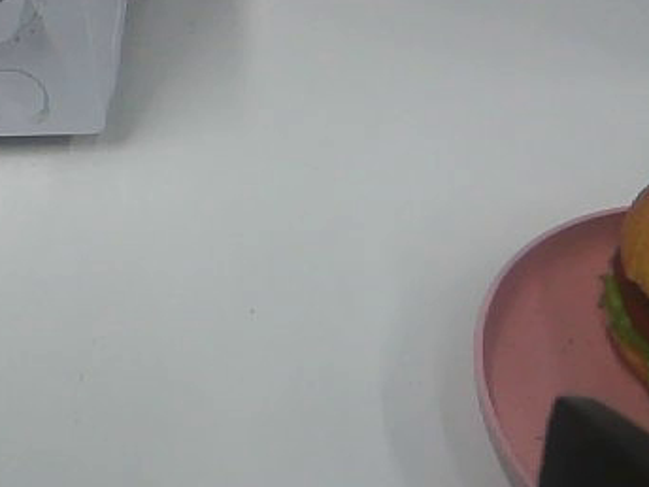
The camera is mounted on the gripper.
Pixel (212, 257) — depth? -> around 47.2 centimeters
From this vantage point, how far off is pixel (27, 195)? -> around 49.6 centimeters
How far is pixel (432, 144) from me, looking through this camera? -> around 53.7 centimeters
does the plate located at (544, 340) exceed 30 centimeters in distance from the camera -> yes
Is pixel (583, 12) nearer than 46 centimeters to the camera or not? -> no
